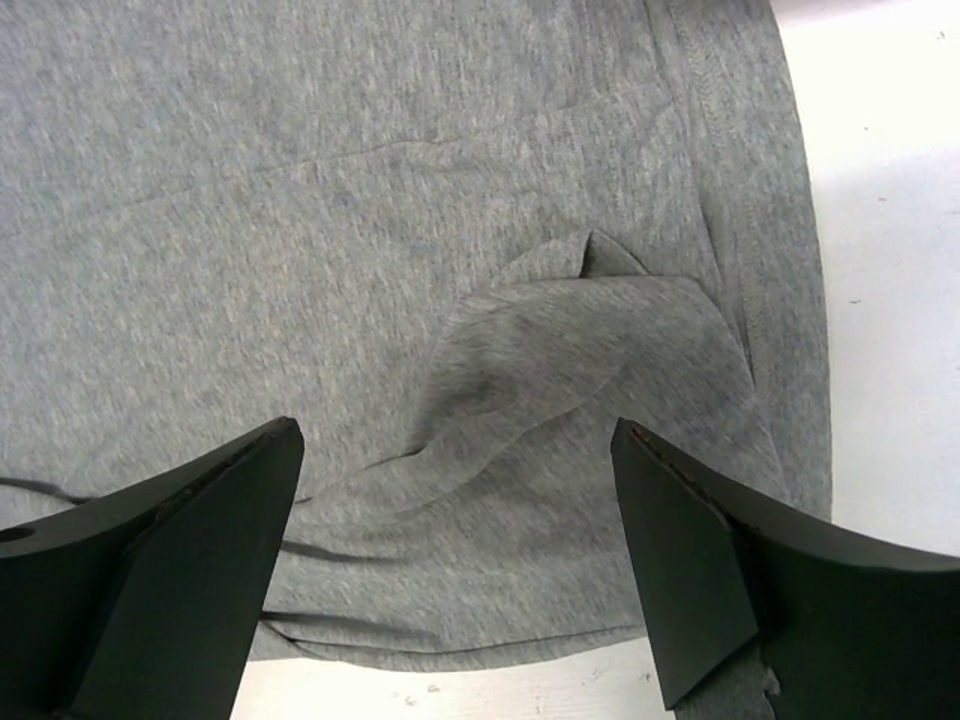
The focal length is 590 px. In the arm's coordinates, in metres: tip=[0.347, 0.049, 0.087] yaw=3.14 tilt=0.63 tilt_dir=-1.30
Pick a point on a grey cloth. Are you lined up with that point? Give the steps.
Grey cloth: pixel (461, 233)
Spot straight below the gripper: (500, 360)
Offset right in the picture: about -0.015 m
Offset up in the picture: about 0.046 m
Picture right, in the arm's axes = (cos(yaw), sin(yaw)) = (cos(3.14), sin(3.14)) = (-1.000, 0.002)
Picture up, in the arm's axes = (-sin(yaw), cos(yaw)) = (-0.002, -1.000)
Move = offset right * picture right + offset up * picture up = -0.015 * (-1.000, 0.002) + 0.046 * (-0.002, -1.000) = (0.015, -0.046) m
Target = tip + move = (0.347, 0.049) + (0.015, -0.046) = (0.362, 0.003) m
Length of the move = sqrt(0.015^2 + (-0.046)^2) = 0.048 m
Lined up (within 0.02 m)? 0.048 >= 0.02, so no
